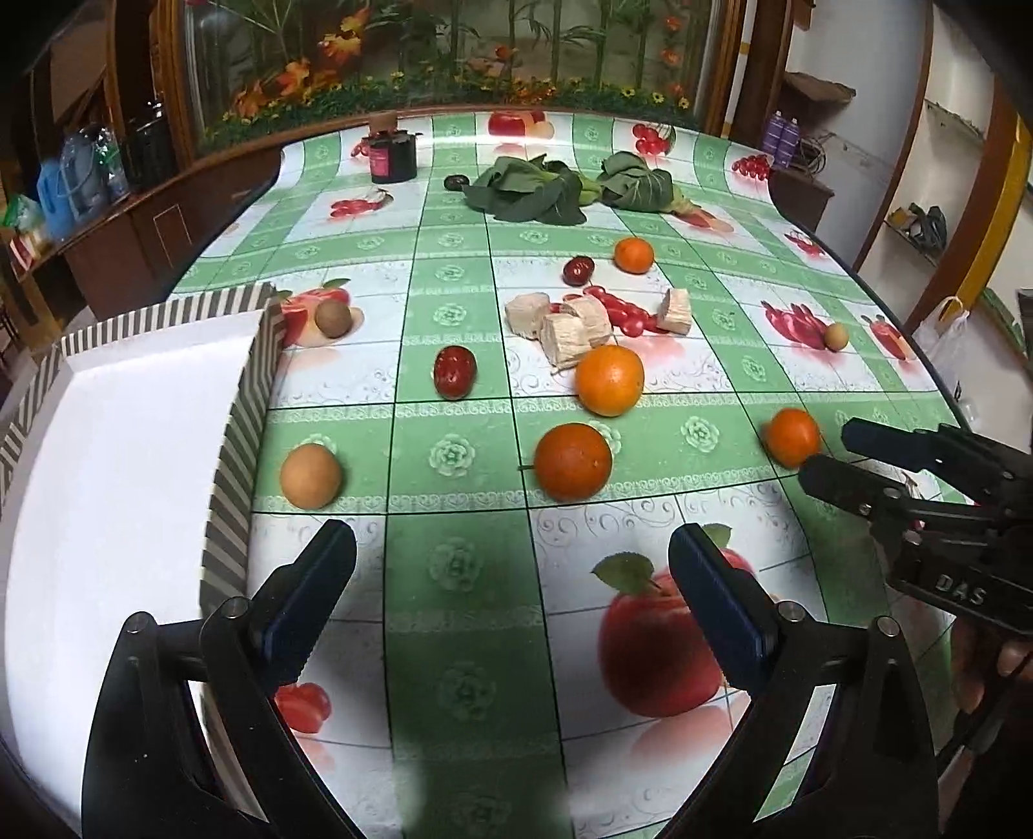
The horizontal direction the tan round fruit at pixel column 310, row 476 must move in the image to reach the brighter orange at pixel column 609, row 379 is right.
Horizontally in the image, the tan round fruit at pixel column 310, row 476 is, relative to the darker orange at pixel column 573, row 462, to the left.
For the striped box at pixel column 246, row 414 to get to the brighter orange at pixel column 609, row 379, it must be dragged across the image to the right.
